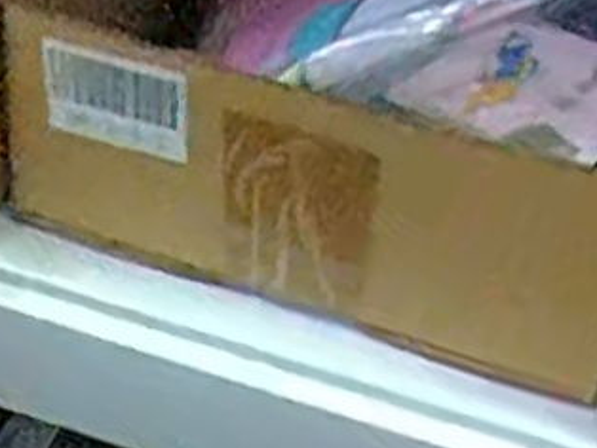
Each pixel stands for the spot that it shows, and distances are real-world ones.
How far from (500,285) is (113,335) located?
121 mm

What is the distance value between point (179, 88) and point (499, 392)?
0.13m

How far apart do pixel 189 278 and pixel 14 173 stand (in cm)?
6.8

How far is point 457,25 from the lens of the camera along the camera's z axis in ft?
1.34

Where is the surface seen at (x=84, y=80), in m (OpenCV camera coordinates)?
(-0.063, -0.042, 0.369)

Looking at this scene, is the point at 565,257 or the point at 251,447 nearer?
the point at 565,257

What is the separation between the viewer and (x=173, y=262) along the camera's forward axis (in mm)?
403

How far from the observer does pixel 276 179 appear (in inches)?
14.41

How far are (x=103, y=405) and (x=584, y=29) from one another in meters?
0.19

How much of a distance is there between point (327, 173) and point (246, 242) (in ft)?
0.14

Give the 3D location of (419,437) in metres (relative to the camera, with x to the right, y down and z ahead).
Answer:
(0.036, 0.064, 0.365)

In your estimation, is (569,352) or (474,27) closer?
(569,352)

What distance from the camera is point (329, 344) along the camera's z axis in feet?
1.28

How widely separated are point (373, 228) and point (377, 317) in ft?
0.11

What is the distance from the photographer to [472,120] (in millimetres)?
370

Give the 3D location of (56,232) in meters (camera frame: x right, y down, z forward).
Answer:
(-0.082, 0.003, 0.415)

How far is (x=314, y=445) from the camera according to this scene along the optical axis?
378mm

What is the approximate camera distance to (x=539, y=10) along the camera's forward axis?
395 millimetres

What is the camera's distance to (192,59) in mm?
352

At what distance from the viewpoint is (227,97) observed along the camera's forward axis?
1.164 feet
